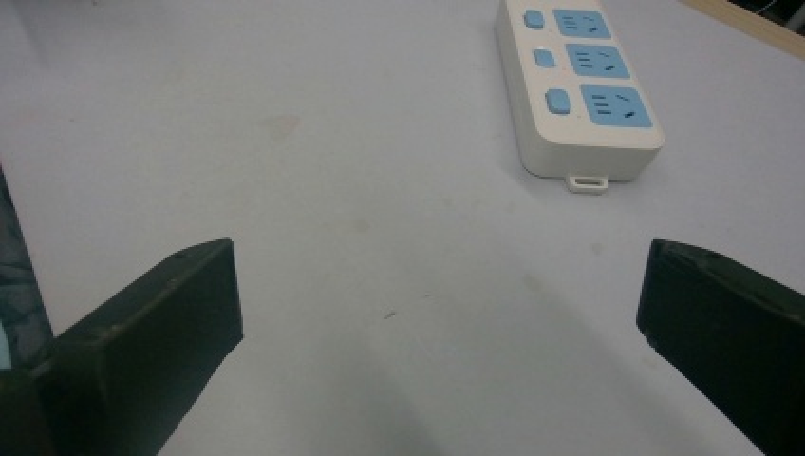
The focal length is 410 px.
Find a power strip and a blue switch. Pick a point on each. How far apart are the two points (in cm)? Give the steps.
Power strip: pixel (591, 137), depth ≈ 21.6 cm
Blue switch: pixel (557, 99), depth ≈ 22.8 cm
Offset across the image ≈ 2.7 cm
Depth offset = 22.8 - 21.6 = 1.2 cm
Straight-line distance = √(offset across the image² + depth offset²) = √(2.7² + 1.2²) = 3.0 cm
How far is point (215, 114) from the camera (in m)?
0.25
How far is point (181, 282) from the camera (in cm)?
7.1
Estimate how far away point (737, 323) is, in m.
0.07
